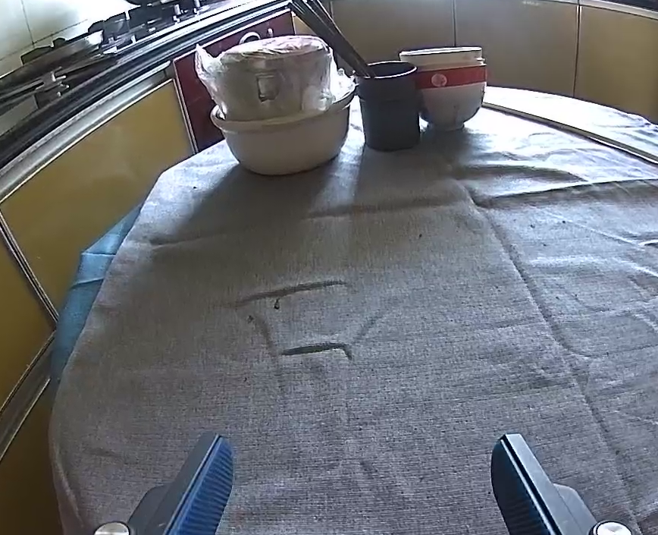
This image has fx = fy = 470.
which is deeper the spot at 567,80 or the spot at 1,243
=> The spot at 567,80.
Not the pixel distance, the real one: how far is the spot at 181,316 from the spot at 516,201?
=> 13.7 inches.
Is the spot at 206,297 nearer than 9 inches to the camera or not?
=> No.
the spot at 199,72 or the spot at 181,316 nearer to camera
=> The spot at 181,316.
